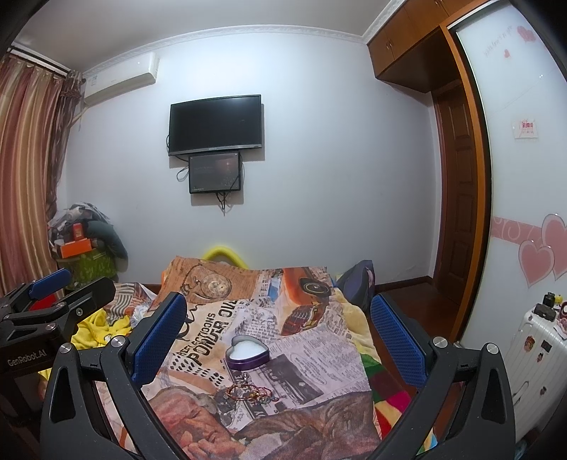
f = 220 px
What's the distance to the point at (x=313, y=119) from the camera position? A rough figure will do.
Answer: Estimated at 5 ft.
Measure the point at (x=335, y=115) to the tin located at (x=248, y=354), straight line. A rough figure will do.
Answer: Somewhere around 6 ft.
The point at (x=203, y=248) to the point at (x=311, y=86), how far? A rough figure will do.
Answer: About 5 ft apart.
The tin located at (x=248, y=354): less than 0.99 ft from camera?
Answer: no
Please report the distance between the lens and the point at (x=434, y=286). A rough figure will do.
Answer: Its depth is about 6 ft.
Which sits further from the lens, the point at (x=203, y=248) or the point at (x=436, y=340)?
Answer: Farther: the point at (x=203, y=248)
